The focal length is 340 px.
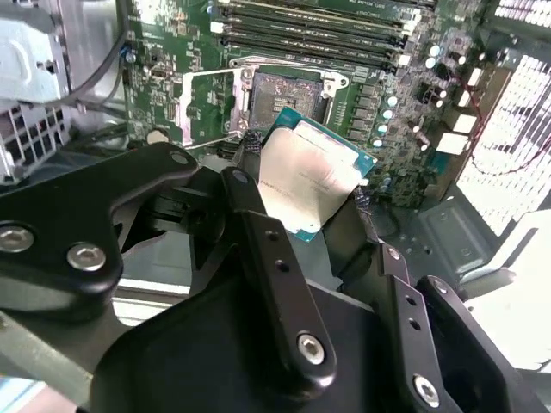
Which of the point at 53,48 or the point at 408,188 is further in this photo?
the point at 408,188

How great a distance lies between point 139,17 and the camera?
0.882 feet

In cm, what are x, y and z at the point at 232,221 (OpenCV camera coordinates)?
(-1.1, 0.5, 9.3)

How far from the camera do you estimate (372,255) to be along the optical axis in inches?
4.78

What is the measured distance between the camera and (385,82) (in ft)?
0.96

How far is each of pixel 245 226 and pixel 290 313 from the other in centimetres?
2.7

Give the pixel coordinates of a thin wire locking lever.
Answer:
(211, 140)

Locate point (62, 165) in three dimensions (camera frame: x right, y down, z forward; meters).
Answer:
(-0.212, -0.039, 0.340)

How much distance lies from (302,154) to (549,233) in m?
0.18

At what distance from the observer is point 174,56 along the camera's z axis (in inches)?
11.23

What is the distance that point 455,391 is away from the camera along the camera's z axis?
0.292 feet

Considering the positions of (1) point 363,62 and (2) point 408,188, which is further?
(2) point 408,188

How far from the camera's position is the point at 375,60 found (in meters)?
0.28

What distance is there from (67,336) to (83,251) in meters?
0.01

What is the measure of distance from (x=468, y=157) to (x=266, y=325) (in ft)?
0.95

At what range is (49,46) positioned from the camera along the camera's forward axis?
207 millimetres

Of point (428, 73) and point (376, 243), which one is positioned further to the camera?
point (428, 73)

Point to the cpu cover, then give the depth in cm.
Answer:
[208,105], 30.9 cm

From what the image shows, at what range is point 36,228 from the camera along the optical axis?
0.06m
